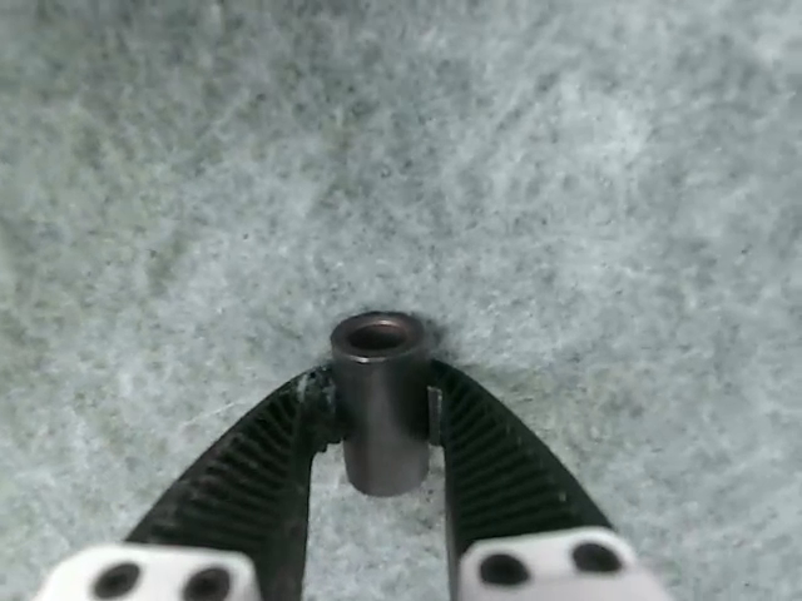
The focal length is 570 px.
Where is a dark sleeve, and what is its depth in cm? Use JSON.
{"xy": [380, 413], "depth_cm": 10.7}
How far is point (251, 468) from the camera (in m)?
0.09
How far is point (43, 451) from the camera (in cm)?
12.4
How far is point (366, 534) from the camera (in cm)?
13.8
